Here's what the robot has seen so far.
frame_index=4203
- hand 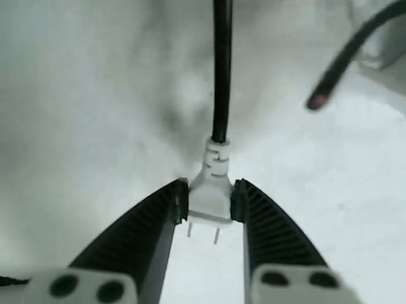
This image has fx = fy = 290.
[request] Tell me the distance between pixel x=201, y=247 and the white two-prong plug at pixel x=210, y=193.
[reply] roughly 59 mm
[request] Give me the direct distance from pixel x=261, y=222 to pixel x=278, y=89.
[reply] roughly 56 mm
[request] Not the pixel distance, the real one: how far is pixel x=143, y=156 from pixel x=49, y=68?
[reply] roughly 55 mm
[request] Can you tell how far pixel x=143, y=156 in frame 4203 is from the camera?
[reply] roughly 140 mm
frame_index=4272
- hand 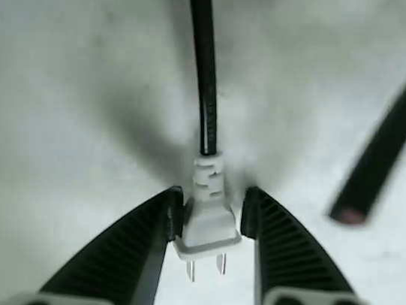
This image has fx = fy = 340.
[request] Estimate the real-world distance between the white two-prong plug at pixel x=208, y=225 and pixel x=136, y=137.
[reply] roughly 40 mm
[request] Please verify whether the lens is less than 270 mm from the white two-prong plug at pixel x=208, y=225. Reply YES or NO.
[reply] YES
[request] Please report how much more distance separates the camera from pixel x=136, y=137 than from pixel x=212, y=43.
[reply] roughly 22 mm
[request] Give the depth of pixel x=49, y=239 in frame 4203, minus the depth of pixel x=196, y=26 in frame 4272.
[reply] 81 mm
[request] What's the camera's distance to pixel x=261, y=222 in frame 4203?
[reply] roughly 102 mm
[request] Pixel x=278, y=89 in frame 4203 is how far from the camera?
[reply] roughly 121 mm
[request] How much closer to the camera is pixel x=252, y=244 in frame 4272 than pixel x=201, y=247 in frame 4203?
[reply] 33 mm
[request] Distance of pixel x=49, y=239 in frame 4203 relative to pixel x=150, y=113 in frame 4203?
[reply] roughly 106 mm
